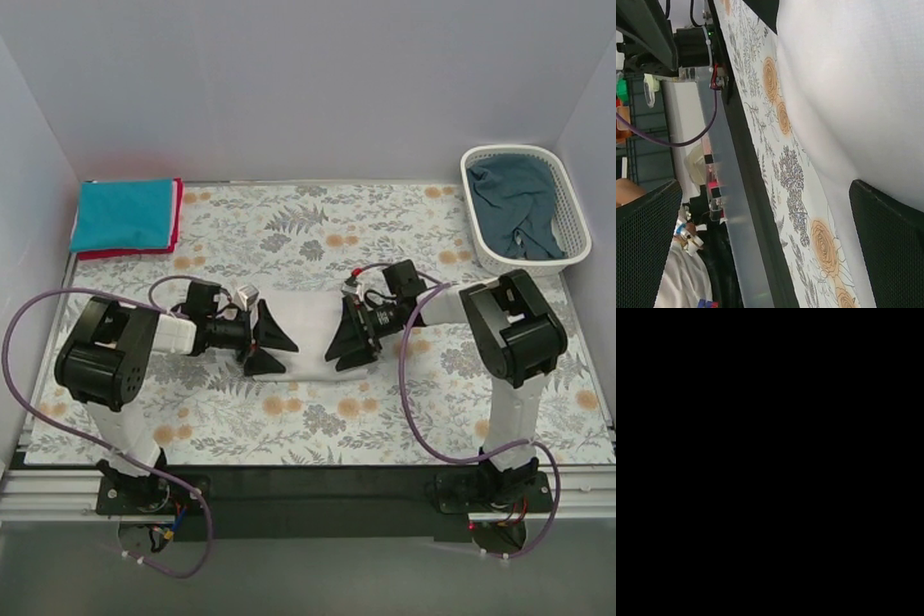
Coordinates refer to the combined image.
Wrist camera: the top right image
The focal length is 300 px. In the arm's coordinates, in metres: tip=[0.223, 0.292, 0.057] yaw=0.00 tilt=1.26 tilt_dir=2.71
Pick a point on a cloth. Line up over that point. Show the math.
Cloth: pixel (905, 75)
Going straight down, the gripper lands at: (827, 173)
Offset right in the picture ≈ 0.046 m
Offset up in the picture ≈ 0.062 m
Picture right, in the arm's axes = (cos(yaw), sin(yaw)) = (cos(0.00), sin(0.00)) = (1.000, 0.000)
Picture up, in the arm's axes = (-sin(yaw), cos(yaw)) = (0.000, 1.000)
Move = offset right × picture right + offset up × picture up = 0.046 × (1.000, 0.000) + 0.062 × (0.000, 1.000) = (0.046, 0.062) m
Target = tip + move = (0.223, 0.292) + (0.046, 0.062) = (0.269, 0.354) m
Distance to move = √(0.046² + 0.062²) = 0.077 m
Lined up before moving (within 0.02 m)? 0.077 ≥ 0.02, so no
